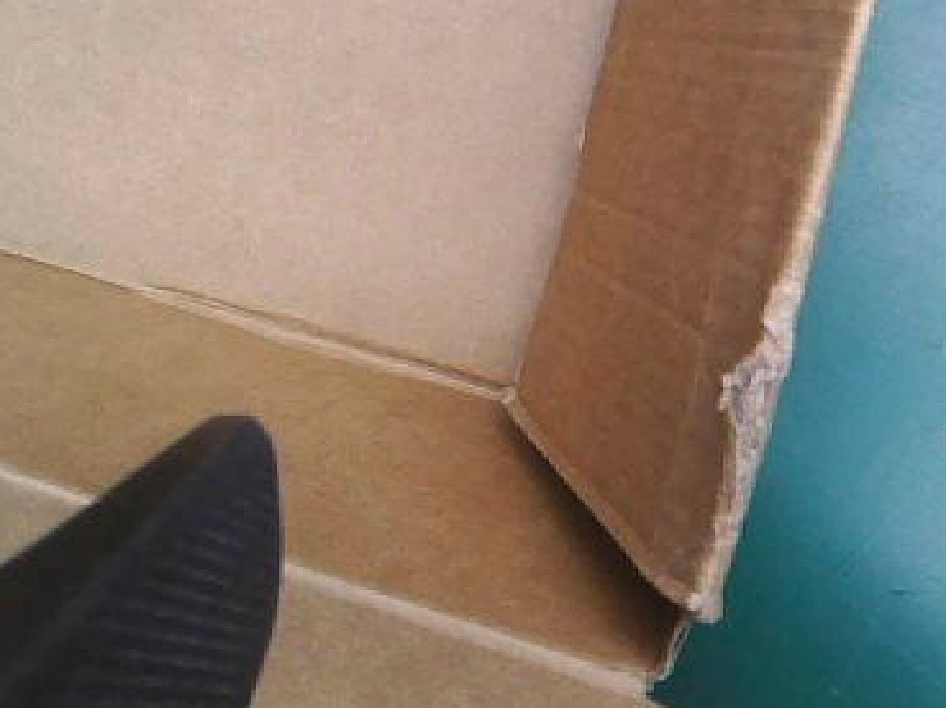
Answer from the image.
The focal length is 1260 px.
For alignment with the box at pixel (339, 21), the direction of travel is left.
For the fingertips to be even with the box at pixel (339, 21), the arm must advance 19.0 centimetres.
